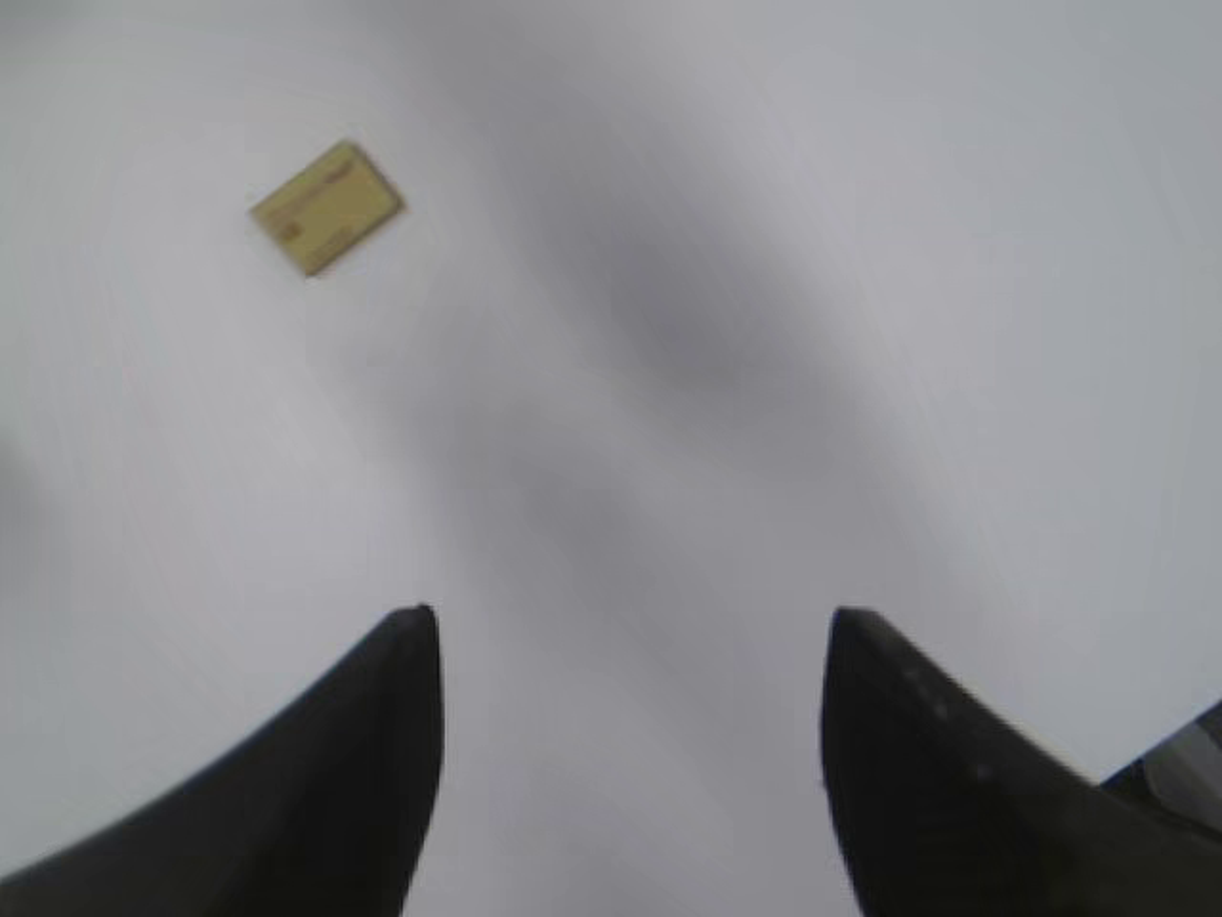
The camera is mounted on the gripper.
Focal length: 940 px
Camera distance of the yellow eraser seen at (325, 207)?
0.246 meters.
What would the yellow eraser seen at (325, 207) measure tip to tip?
0.032 meters.
